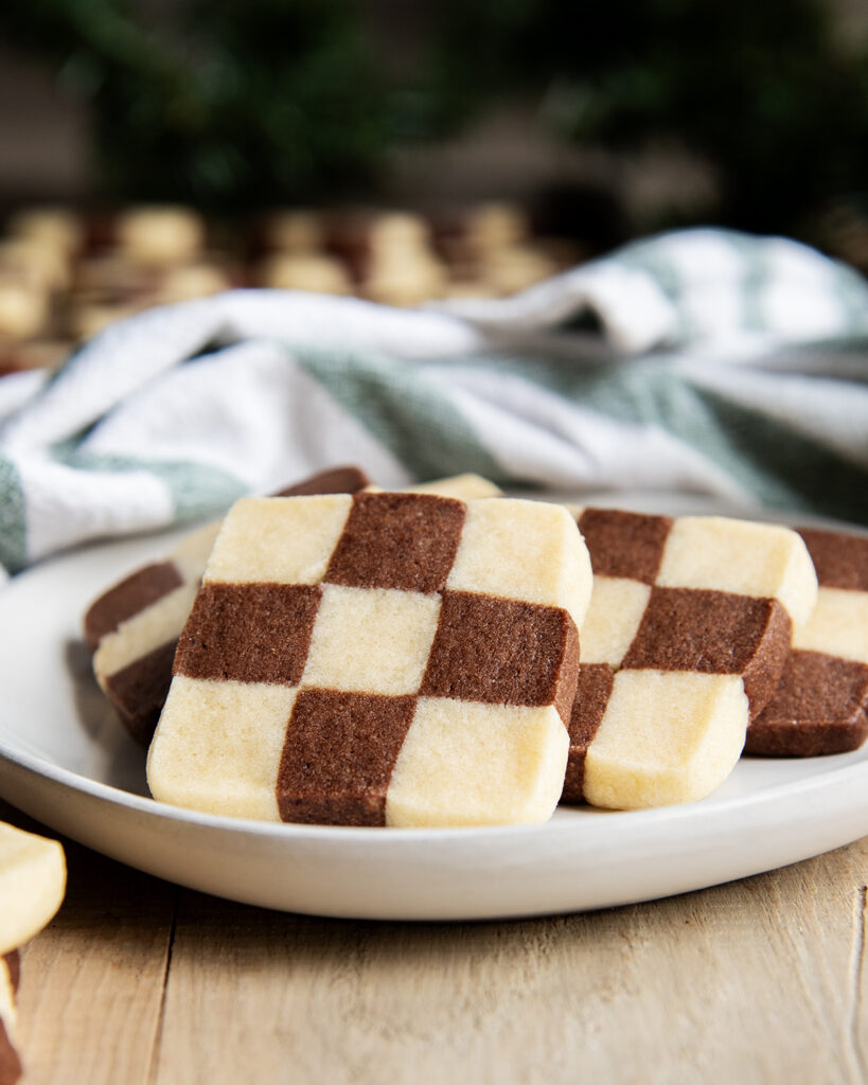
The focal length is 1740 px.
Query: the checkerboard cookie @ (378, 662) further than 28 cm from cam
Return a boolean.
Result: false
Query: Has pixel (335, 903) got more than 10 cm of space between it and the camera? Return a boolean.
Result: true
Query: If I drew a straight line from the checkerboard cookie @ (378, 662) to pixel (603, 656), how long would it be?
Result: about 3.0 cm
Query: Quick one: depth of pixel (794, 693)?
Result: about 22.6 cm
